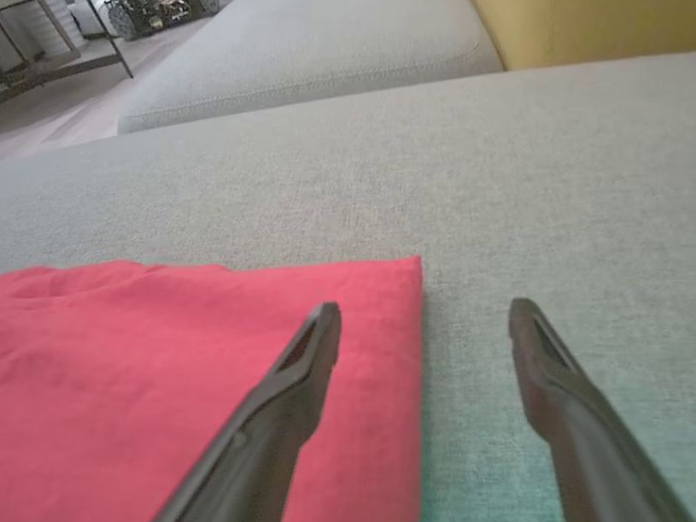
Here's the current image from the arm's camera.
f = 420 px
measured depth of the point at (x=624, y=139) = 22.3 cm
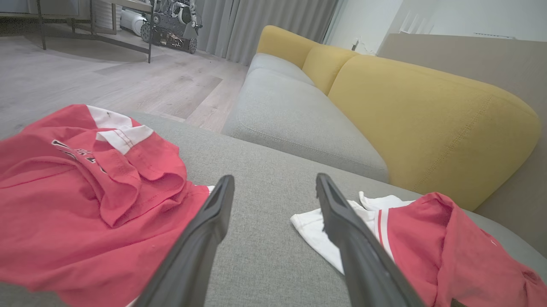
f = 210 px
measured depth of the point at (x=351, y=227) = 7.2 cm
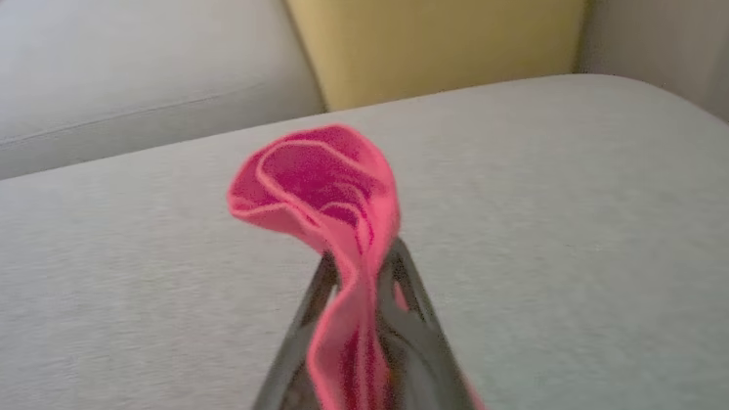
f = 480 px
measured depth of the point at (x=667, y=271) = 25.2 cm
